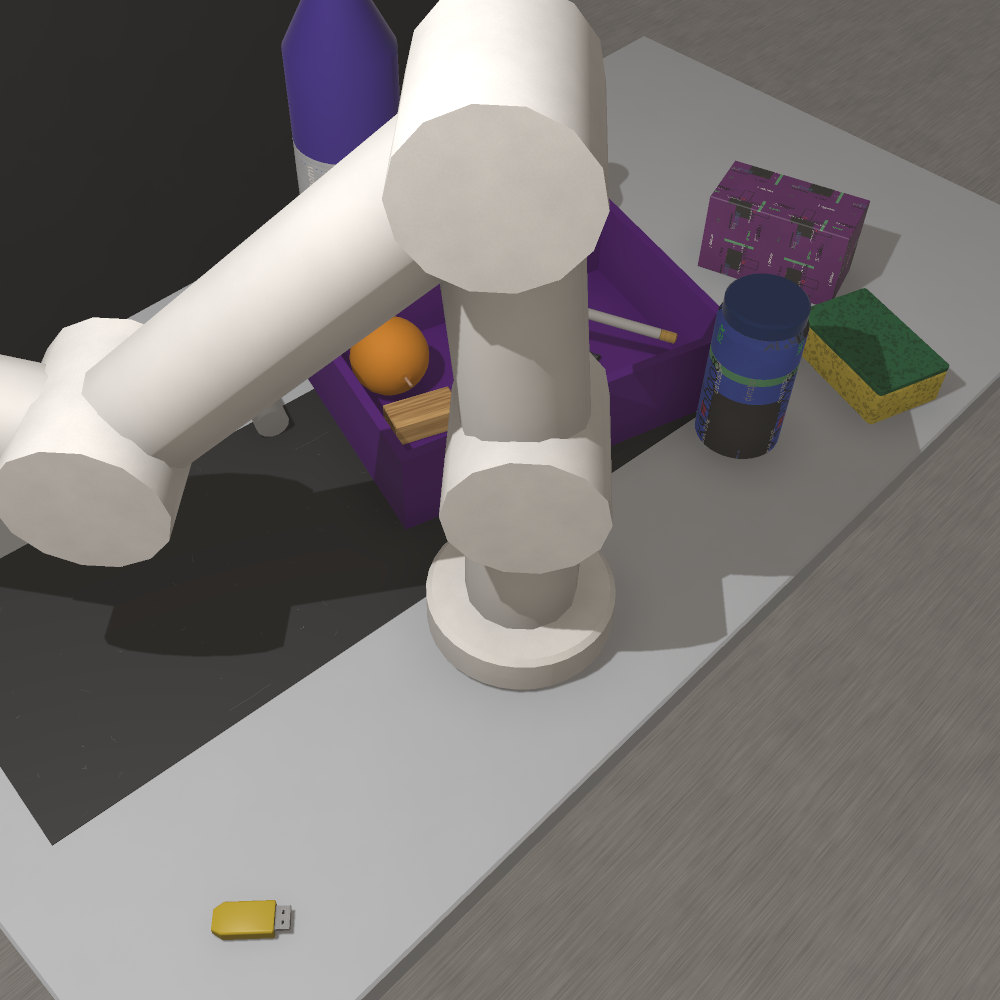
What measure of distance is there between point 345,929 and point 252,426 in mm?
424

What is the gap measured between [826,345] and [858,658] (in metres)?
0.674

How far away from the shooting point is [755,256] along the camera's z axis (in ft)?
3.542

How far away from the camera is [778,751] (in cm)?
146.4

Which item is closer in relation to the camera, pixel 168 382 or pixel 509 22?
pixel 509 22

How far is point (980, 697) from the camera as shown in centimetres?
152.0

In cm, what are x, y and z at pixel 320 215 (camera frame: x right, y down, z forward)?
(-8.6, -13.6, 57.4)

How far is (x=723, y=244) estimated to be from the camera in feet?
3.567

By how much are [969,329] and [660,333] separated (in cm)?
30.1

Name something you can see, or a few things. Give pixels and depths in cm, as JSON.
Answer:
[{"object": "jar", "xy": [752, 365], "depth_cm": 87.6}, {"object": "box", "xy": [782, 230], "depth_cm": 104.8}]

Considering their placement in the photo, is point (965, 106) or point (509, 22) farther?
point (965, 106)

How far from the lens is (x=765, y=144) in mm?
1253

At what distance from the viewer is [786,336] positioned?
859mm

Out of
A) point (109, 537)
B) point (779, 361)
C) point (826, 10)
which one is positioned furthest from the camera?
point (826, 10)

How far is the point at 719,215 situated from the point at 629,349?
15.3cm

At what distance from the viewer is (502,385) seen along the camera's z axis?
63.4 centimetres

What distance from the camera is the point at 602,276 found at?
1.100m

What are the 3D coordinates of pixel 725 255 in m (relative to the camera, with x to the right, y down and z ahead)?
(0.206, -0.223, 1.094)
